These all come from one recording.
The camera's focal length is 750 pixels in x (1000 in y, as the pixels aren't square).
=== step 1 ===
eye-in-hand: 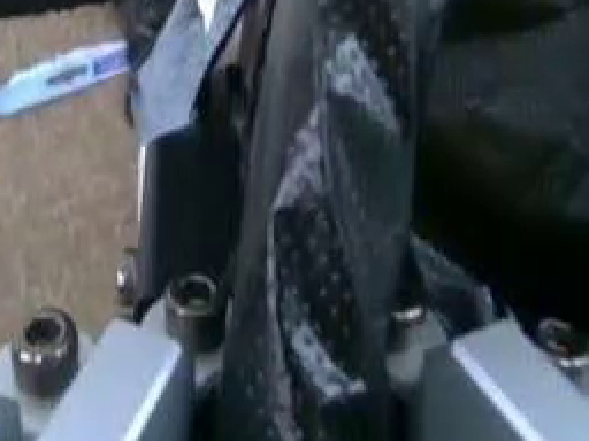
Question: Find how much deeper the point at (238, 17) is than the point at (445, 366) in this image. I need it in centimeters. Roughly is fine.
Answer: 4

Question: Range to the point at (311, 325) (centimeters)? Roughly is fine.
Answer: 9

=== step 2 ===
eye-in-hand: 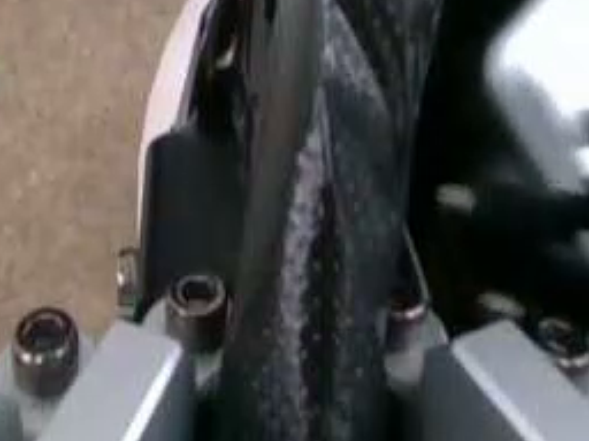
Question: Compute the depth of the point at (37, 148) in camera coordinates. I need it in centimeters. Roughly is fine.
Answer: 49

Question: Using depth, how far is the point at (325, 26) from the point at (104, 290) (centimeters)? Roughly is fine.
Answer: 40

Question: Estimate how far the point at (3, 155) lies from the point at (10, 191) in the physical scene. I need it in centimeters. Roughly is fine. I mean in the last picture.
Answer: 2

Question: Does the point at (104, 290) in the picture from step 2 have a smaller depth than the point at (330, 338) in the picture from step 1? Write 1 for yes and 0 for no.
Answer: 0

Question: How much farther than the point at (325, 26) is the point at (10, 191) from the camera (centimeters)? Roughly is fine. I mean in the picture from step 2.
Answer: 39

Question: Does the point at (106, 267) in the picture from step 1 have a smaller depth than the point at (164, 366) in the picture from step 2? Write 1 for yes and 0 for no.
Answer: 0

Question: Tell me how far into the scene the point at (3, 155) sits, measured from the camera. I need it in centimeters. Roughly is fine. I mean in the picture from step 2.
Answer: 48

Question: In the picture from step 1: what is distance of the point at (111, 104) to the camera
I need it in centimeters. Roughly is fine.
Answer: 51

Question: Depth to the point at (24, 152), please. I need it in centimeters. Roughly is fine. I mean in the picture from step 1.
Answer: 48

